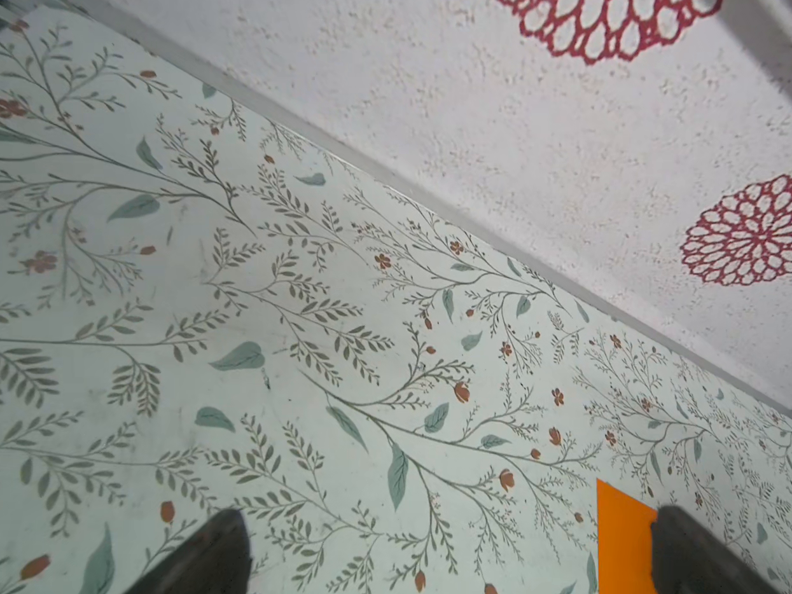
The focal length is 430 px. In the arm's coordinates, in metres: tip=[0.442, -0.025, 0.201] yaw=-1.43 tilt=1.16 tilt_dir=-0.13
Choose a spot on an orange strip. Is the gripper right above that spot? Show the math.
Orange strip: at (623, 570)
Going straight down, the gripper lands at: (256, 579)
Gap right in the picture: about 0.301 m
Gap up in the picture: about 0.011 m
Picture right, in the arm's axes = (cos(yaw), sin(yaw)) = (cos(-1.43), sin(-1.43)) = (0.140, -0.990)
Picture up, in the arm's axes = (-sin(yaw), cos(yaw)) = (0.990, 0.140)
Move = gap right * picture right + gap up * picture up = 0.301 * (0.140, -0.990) + 0.011 * (0.990, 0.140) = (0.053, -0.296) m
New position = tip + move = (0.442, -0.025) + (0.053, -0.296) = (0.495, -0.321) m
Distance to move = sqrt(0.053^2 + (-0.296)^2) = 0.301 m
Lined up (within 0.02 m)? 0.301 >= 0.02, so no
